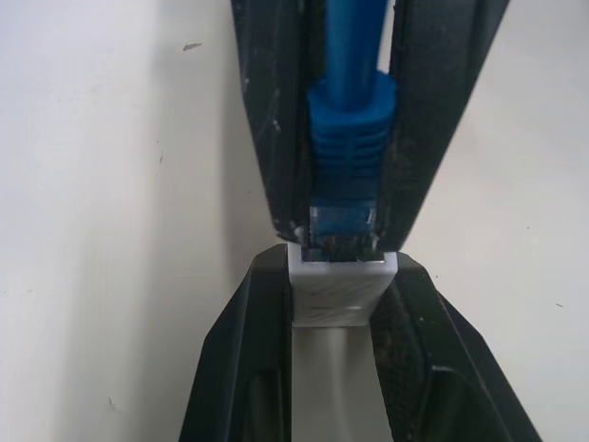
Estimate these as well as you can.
I'd like the distance from the camera to pixel column 449, row 310. Tell me briefly.
Answer:
67 mm or so.
I'd like the distance from the camera to pixel column 221, row 152. Tell me briefly.
Answer:
117 mm or so.
I'd like the distance from the camera to the white coupler at column 341, row 295. Tell me briefly.
Answer:
76 mm or so.
